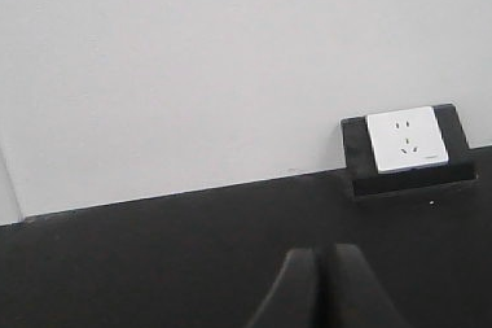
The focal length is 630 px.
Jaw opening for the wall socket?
3 in.

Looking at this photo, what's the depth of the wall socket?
30 in.

